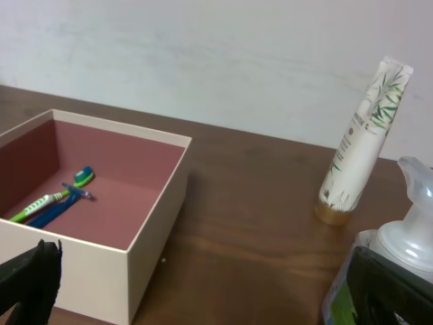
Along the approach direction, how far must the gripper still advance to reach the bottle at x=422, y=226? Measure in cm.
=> The gripper's remaining advance to be level with the bottle at x=422, y=226 is 7.4 cm.
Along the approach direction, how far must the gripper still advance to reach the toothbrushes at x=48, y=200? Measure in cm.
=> The gripper's remaining advance to be level with the toothbrushes at x=48, y=200 is 21.4 cm.
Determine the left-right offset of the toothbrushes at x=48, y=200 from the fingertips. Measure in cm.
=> The off-center distance of the toothbrushes at x=48, y=200 from the gripper centerline is 18.0 cm to the left.
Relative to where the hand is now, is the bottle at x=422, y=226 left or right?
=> To center on the bottle at x=422, y=226, the arm must translate right.
